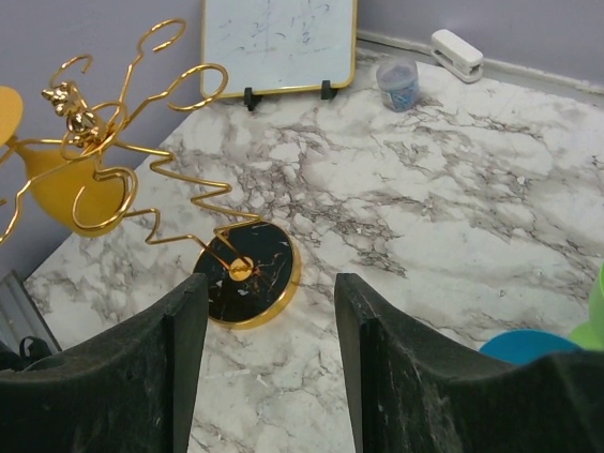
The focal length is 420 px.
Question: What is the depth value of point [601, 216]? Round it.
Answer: 18 inches

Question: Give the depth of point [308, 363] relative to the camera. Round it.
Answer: 19 inches

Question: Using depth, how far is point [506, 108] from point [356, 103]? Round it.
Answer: 9 inches

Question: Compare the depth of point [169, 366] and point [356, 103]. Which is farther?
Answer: Point [356, 103]

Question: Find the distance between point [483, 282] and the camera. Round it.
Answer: 18 inches

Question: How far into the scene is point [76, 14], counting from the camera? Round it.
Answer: 26 inches

